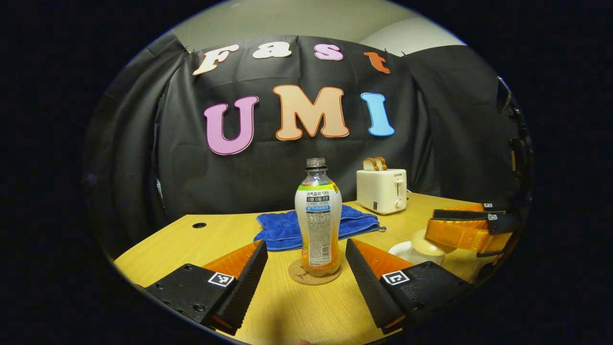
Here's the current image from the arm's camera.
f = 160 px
Can you tell how far the table at (191,239) is from the camera (inches)? 11.2 inches.
Depth reading at the cream toaster at (381,190) (inches)? 17.3 inches.
Measure the blue towel at (287,227) to the surface at (432,178), straight line. Measure in inches. 44.3 inches.
Of the blue towel at (287,227) and the surface at (432,178), which is a longer way from the camera? The surface at (432,178).
Compare the surface at (433,178) with the round cork coaster at (314,274): which one is closer to the camera? The round cork coaster at (314,274).
What's the extra depth of the surface at (360,192) beyond the surface at (365,250) (inches)? 18.2 inches.
Which one's nearer, the surface at (246,73) or the surface at (254,238)? The surface at (254,238).
